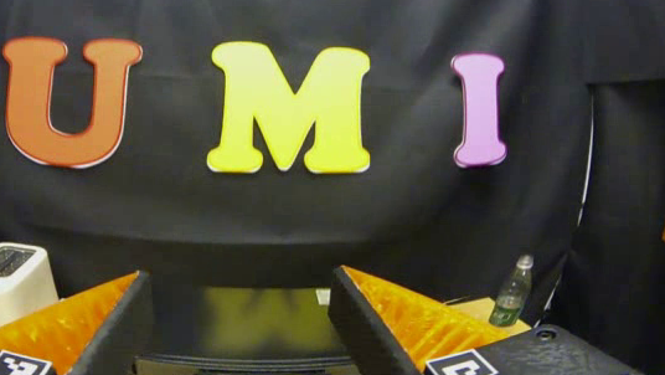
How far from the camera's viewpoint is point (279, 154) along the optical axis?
0.731 meters

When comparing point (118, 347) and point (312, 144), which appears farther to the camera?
point (312, 144)

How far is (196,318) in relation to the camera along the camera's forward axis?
44.4 cm

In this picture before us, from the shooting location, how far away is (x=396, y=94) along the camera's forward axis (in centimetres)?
78.3

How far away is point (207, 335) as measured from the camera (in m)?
0.409

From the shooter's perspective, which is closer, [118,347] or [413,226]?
[118,347]

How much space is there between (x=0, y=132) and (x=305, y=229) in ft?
2.110

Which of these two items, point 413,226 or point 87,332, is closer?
point 87,332

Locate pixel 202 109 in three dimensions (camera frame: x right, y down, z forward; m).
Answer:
(-0.235, -0.157, 0.679)

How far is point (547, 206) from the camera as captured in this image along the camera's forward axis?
3.043 feet

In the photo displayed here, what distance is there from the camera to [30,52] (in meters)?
0.547

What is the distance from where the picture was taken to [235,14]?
67.5cm

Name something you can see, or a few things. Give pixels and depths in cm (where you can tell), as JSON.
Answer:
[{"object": "white toaster", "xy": [1, 283], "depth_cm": 41.0}, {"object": "clear bottle", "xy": [511, 291]}]

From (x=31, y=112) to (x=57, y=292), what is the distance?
426mm

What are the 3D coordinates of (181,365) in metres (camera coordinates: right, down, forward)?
(-0.133, 0.211, 0.341)

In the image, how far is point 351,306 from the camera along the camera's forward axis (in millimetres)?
136

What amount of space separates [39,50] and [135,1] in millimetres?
225

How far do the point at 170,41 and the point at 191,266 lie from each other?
1.610ft
